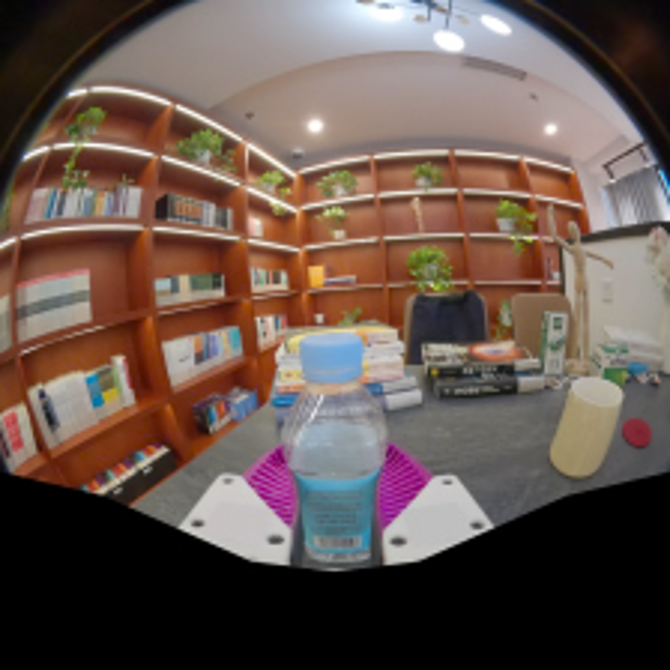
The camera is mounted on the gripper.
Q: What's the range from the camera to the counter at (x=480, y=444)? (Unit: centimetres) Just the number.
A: 25.1
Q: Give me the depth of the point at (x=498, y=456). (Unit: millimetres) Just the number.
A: 219
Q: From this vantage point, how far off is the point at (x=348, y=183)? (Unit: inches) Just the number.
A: 83.5
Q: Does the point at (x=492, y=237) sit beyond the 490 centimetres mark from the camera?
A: no
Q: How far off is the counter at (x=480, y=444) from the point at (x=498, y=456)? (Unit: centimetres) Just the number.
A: 3.3
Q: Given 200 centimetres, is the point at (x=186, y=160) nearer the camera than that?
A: yes
